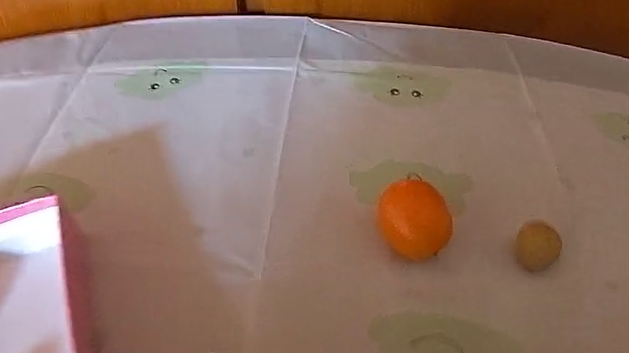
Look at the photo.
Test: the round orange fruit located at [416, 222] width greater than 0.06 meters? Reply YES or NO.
NO

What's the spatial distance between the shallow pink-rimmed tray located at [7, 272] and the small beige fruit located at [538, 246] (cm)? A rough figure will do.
27

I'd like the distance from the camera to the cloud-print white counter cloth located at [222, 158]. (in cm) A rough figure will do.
27

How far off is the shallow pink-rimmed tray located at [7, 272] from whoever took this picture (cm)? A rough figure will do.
20

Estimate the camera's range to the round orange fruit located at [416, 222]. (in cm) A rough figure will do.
22

